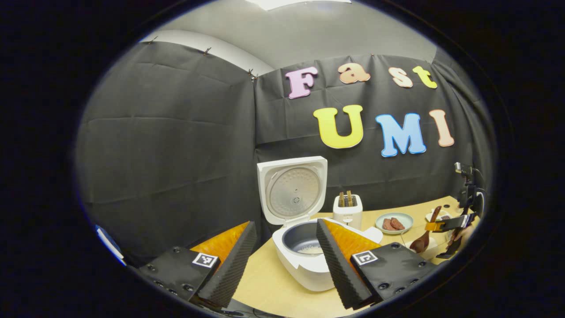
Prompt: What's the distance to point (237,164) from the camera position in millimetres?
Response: About 1043 mm.

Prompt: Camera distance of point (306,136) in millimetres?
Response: About 1037 mm.

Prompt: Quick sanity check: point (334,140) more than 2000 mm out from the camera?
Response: No.

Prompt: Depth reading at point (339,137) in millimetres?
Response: About 909 mm.

